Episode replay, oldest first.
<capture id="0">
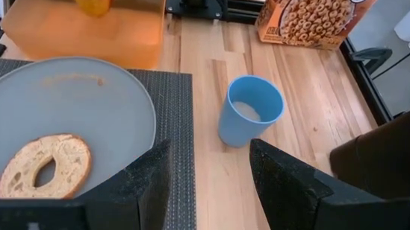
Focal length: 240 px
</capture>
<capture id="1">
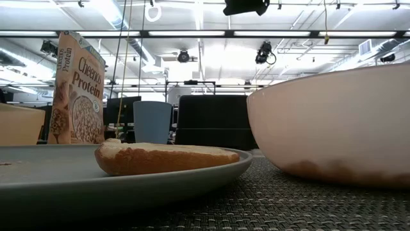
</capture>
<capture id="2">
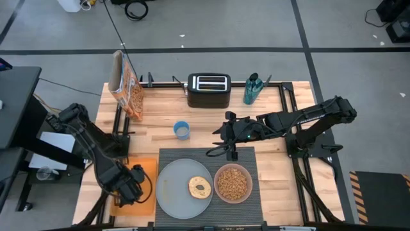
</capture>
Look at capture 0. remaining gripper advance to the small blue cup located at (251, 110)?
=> 26.0 cm
